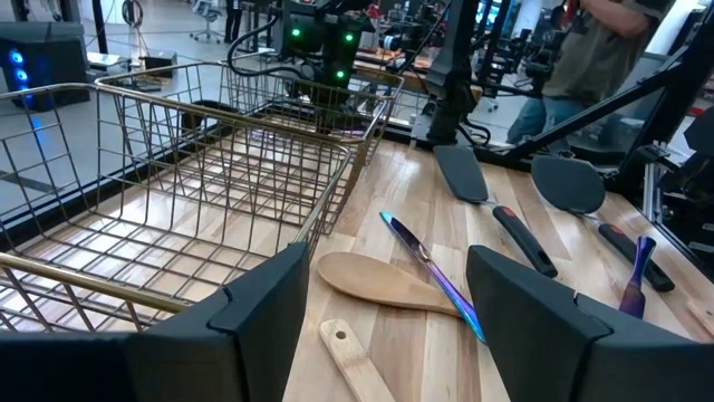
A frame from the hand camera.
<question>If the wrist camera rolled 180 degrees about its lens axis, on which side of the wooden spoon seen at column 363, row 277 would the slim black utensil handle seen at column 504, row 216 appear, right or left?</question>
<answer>left</answer>
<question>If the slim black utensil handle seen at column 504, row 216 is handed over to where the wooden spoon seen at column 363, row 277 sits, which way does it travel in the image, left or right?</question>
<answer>left</answer>
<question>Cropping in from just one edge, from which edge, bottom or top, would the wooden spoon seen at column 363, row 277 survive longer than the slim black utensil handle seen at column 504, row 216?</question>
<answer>top</answer>
